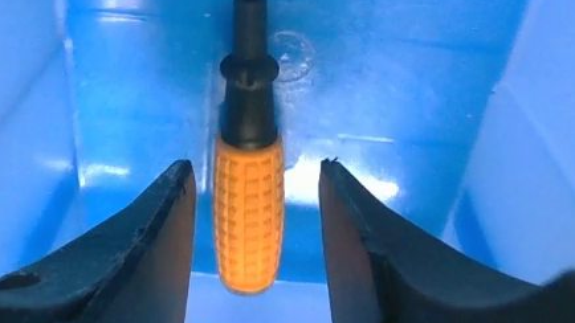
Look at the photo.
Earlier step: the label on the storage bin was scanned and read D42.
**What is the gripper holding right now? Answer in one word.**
Nothing

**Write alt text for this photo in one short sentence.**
A tool with a textured orange handle and a black shaft lies between two dark gripper fingers over a shiny blue container.

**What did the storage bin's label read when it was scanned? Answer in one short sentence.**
The storage bin's label read D42.

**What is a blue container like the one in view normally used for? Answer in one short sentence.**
It is normally used for holding or storing items.

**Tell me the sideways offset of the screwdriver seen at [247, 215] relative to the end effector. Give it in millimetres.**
Left: 4 millimeters.

